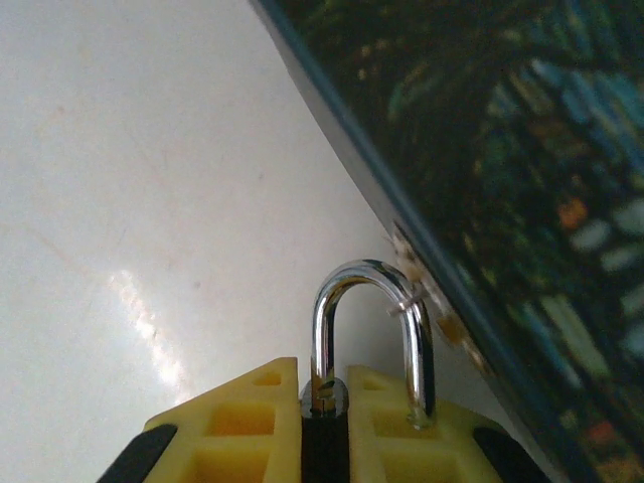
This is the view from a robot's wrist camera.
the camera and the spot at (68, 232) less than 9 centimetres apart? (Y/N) N
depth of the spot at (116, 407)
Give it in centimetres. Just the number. 12.6
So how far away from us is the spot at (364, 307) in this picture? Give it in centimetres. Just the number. 11.4
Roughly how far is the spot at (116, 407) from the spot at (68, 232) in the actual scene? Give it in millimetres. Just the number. 60
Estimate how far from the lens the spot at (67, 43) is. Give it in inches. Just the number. 5.5
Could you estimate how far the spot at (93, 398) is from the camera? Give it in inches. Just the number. 5.0
